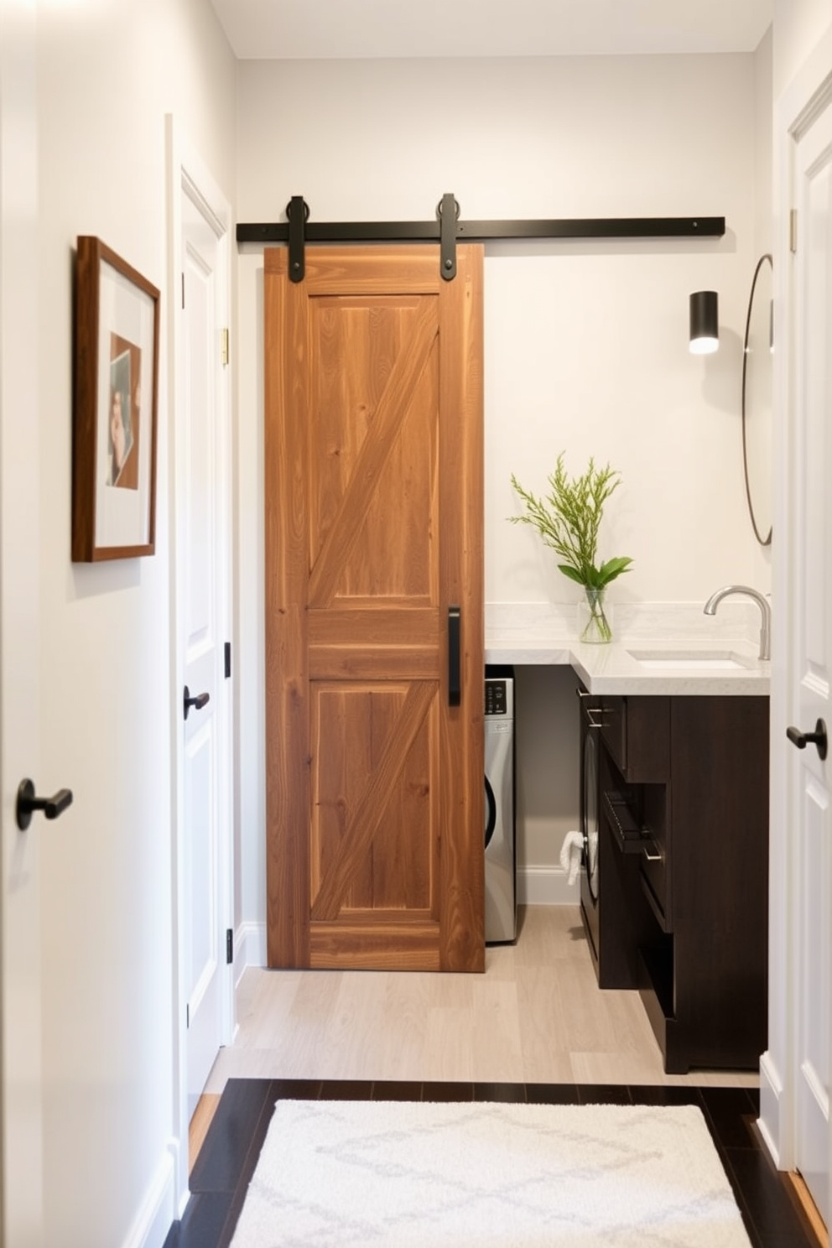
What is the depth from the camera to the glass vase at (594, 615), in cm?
356.4
